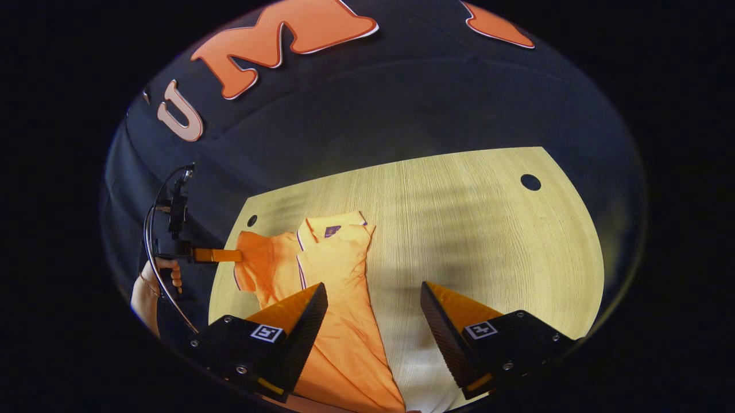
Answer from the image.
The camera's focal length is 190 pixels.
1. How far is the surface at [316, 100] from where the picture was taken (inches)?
I'd estimate 11.9 inches.
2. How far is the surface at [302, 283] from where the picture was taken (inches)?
I'd estimate 13.6 inches.
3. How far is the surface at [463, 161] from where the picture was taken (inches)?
I'd estimate 16.3 inches.
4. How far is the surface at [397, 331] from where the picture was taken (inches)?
I'd estimate 9.2 inches.
